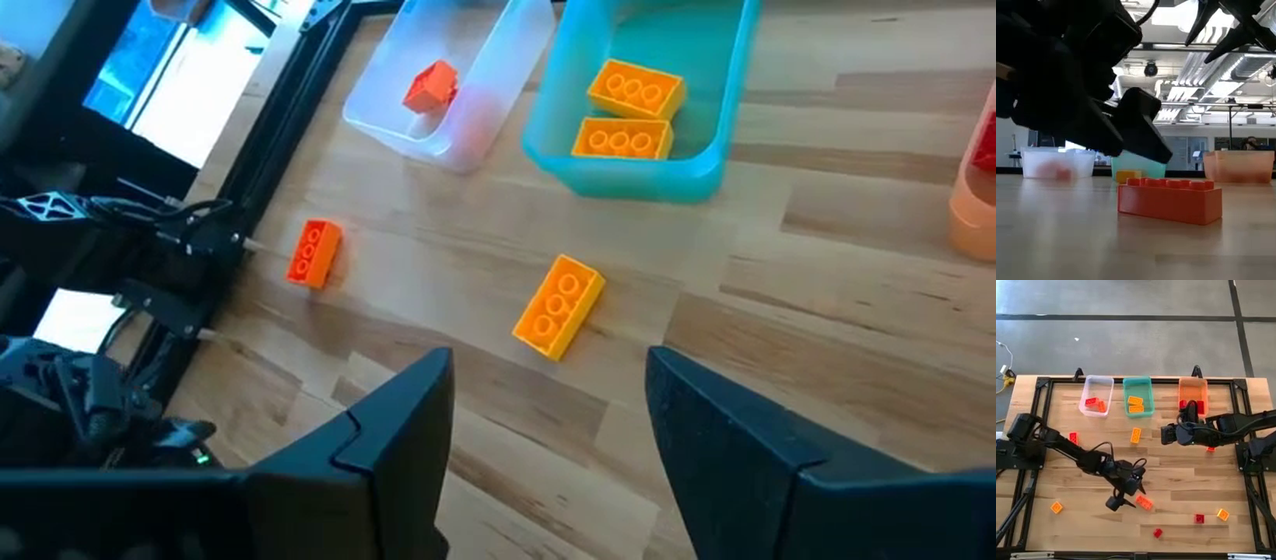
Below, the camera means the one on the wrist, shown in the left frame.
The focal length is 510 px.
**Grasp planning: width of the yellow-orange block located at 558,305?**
0.039 metres wide.

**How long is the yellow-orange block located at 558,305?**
close to 0.066 metres

